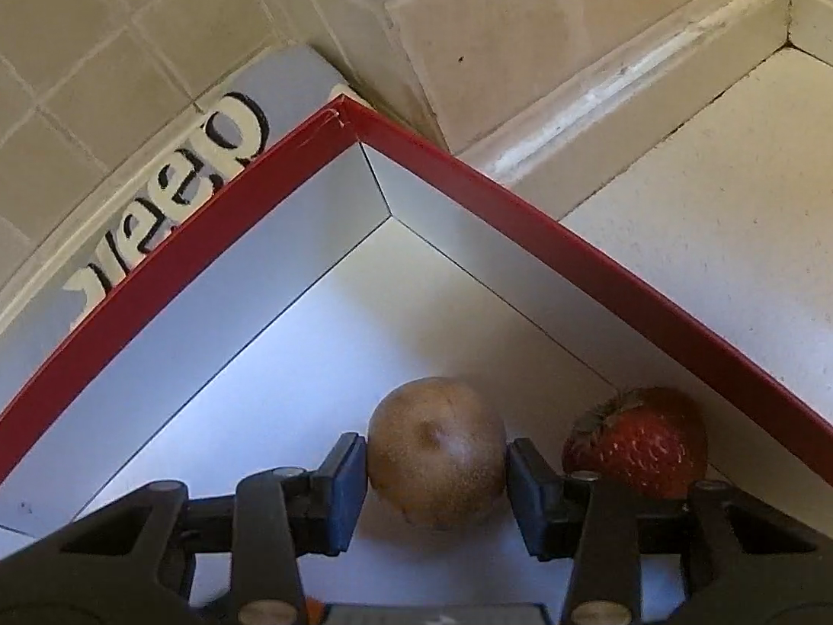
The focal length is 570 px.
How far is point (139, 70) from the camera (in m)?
0.29
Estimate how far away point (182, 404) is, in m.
0.21
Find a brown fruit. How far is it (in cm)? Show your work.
Pixel: (437, 440)
Opposite edges: (436, 377), (436, 528)
Span in the image = 528 - 377 = 151 px
Real span: about 3.6 cm
Depth = focal length * real span / span in the image = 570 * 3.6 / 151 = 13.6 cm
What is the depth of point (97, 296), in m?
0.29
